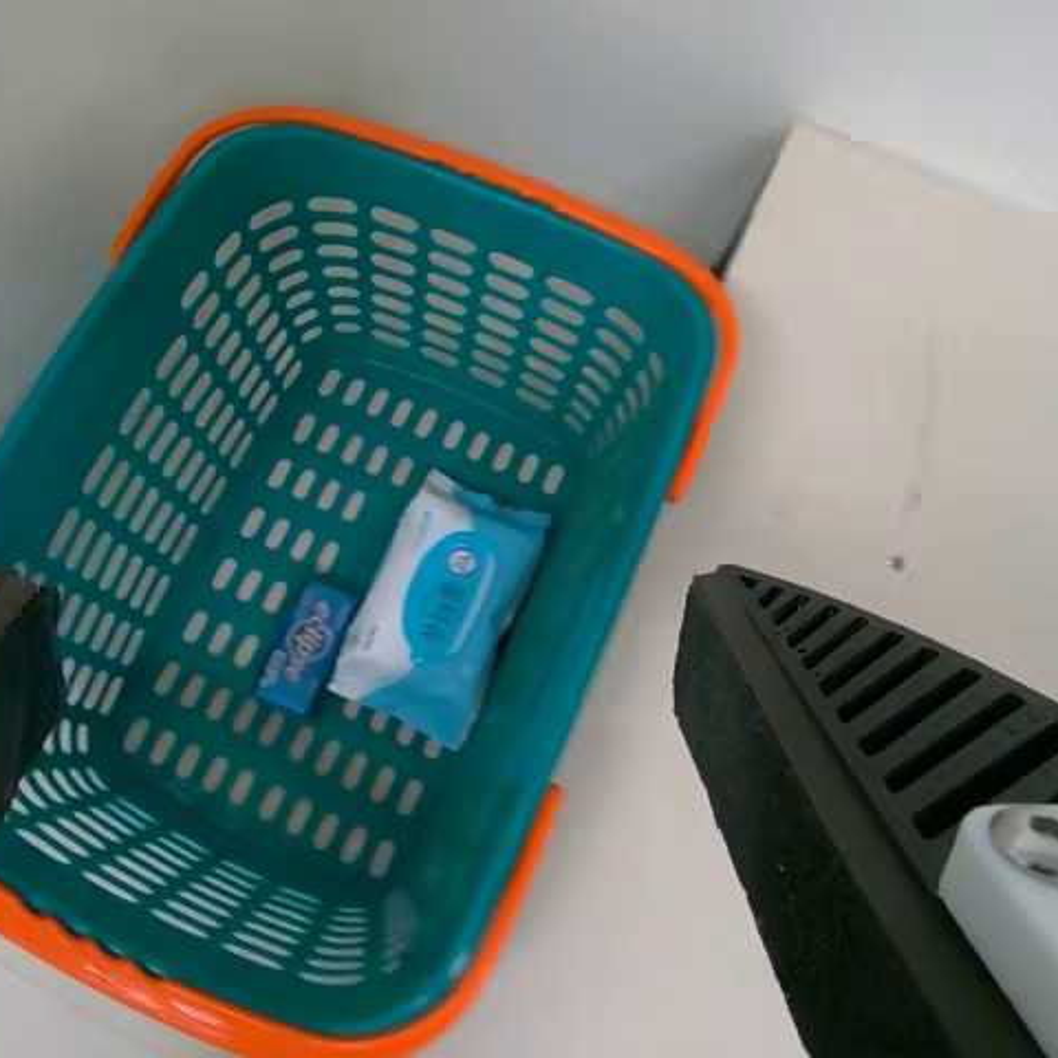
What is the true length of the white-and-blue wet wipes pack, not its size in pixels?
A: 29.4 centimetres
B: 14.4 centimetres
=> B
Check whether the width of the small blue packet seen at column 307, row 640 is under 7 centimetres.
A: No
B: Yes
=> B
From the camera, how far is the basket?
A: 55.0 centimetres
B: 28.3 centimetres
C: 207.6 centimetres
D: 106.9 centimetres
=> A
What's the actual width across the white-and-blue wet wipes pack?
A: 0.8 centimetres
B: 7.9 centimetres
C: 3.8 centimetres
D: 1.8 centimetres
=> B
